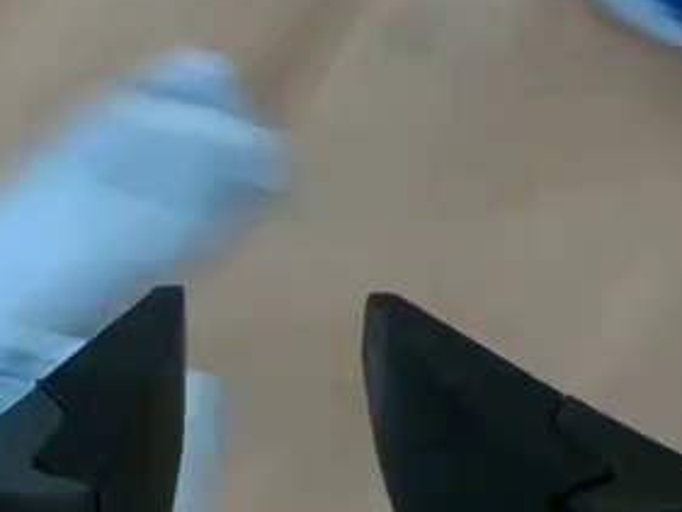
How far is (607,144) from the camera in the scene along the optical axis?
6.89 inches

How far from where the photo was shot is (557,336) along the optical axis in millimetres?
170

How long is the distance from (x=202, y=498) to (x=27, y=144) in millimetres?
76

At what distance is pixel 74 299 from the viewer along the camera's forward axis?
144 millimetres

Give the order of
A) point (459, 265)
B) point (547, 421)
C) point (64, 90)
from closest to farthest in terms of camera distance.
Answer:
point (547, 421) < point (64, 90) < point (459, 265)

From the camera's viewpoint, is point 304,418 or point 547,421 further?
point 304,418

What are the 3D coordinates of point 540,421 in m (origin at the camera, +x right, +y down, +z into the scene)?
(0.017, 0.014, 0.074)

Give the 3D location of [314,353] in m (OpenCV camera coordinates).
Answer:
(-0.006, 0.019, 0.158)

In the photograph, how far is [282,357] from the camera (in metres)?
0.156

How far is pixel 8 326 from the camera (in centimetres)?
14.1

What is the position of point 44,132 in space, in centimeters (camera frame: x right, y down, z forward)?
(-5.7, -2.4, 14.4)

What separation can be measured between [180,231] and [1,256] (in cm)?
3.4

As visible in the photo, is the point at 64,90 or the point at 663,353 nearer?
the point at 64,90

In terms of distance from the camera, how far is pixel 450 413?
0.271 ft

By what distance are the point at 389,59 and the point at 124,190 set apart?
6.1 cm

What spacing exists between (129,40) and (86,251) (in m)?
0.043

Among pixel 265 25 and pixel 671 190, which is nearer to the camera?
pixel 265 25

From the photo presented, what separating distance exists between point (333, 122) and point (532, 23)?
0.049 m

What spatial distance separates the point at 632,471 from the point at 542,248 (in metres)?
0.107

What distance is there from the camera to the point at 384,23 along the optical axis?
16.4 cm

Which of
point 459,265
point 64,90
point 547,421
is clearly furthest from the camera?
point 459,265

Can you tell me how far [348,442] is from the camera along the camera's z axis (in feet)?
0.520

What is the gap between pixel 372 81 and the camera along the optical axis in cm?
16.3
